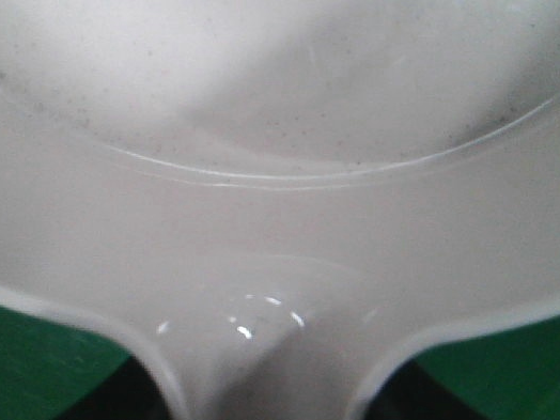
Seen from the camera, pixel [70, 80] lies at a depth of 12.9 centimetres.
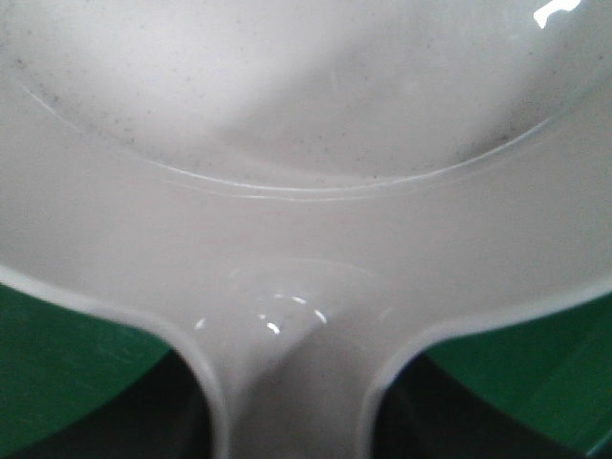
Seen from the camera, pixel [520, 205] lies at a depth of 11.4 centimetres.
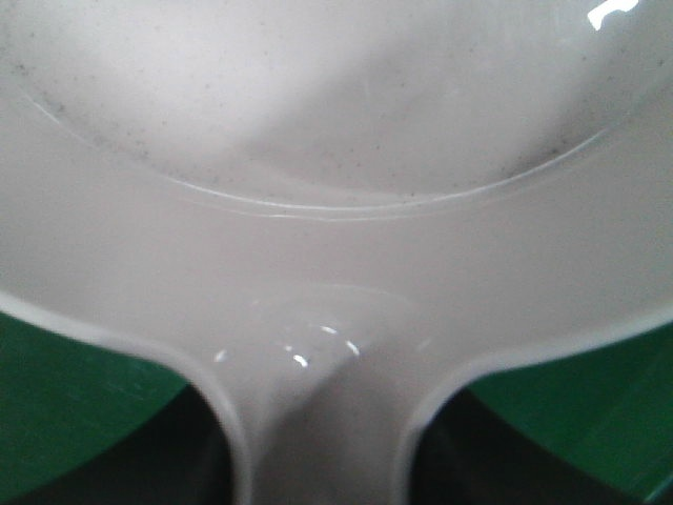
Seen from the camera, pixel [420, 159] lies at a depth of 14.1 centimetres.
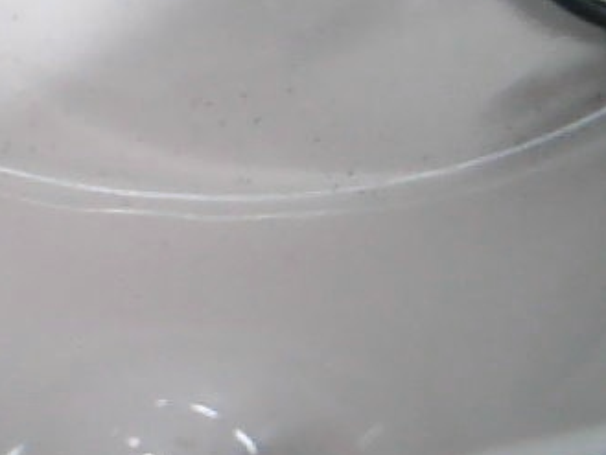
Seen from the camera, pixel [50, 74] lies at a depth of 14.6 centimetres.
